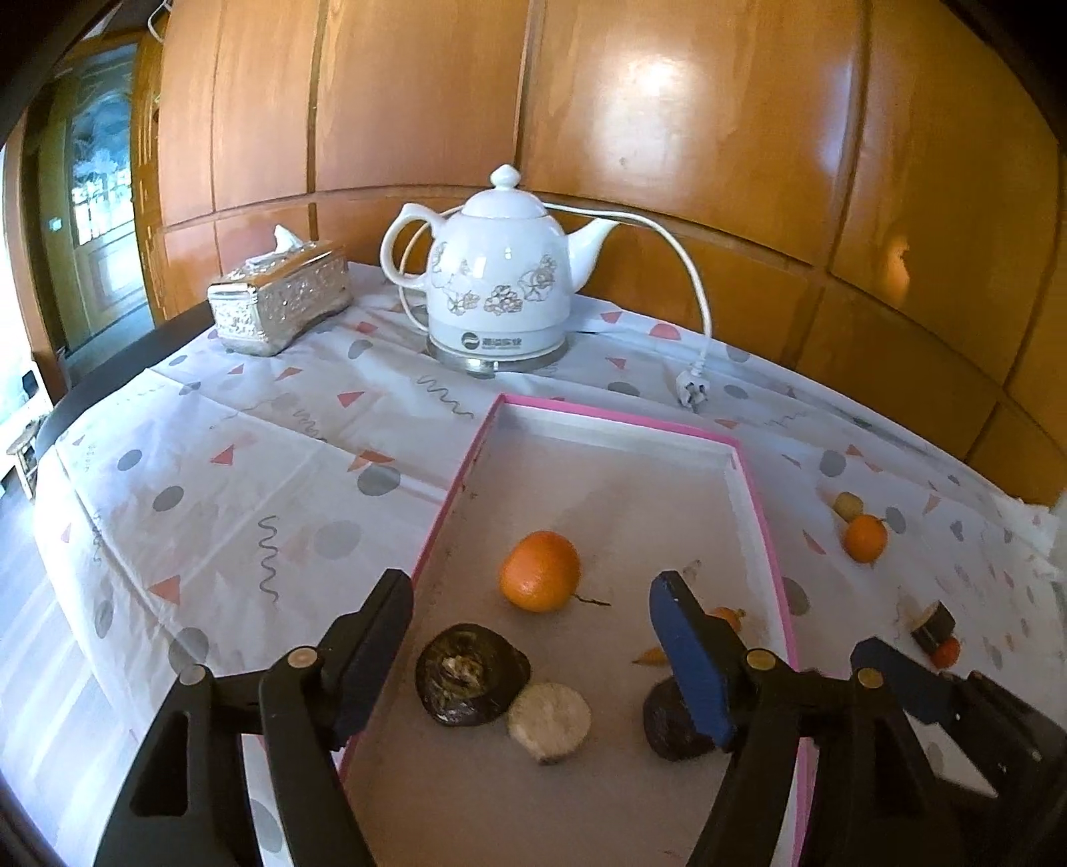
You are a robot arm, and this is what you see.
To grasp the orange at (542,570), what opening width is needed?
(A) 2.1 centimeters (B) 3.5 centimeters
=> (B) 3.5 centimeters
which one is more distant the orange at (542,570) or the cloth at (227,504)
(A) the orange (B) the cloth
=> (B) the cloth
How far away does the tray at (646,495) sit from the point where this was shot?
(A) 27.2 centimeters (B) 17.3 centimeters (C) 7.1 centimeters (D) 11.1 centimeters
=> (A) 27.2 centimeters
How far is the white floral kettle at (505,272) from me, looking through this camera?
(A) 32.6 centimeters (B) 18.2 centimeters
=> (A) 32.6 centimeters
